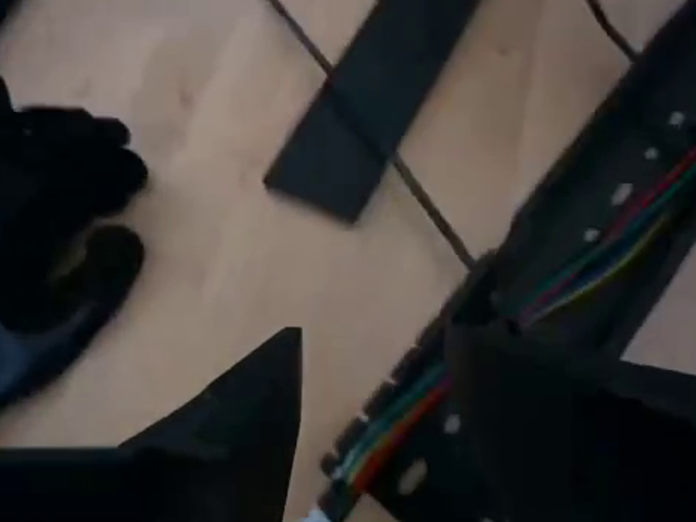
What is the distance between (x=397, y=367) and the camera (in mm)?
193

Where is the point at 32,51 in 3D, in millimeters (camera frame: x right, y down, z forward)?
(-203, -134, 303)

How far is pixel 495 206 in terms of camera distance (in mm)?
218

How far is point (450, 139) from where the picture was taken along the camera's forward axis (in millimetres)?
236

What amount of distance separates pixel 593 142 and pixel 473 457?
14.7cm

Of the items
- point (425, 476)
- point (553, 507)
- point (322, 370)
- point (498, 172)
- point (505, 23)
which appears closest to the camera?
point (553, 507)

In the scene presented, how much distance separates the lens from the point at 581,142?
0.718ft

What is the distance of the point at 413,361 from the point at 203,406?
0.437 feet

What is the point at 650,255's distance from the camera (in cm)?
20.0

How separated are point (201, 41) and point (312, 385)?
0.214 metres

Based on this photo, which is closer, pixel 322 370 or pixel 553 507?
pixel 553 507

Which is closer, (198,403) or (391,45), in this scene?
(198,403)

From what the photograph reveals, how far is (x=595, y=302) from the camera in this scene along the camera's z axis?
0.195 meters

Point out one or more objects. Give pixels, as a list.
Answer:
- cables (608,237)

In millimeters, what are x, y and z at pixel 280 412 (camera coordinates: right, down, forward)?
(-11, 24, 76)

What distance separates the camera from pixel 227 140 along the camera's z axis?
25.3 cm

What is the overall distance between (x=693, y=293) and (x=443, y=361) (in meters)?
0.103

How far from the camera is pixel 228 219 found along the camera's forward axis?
233 mm
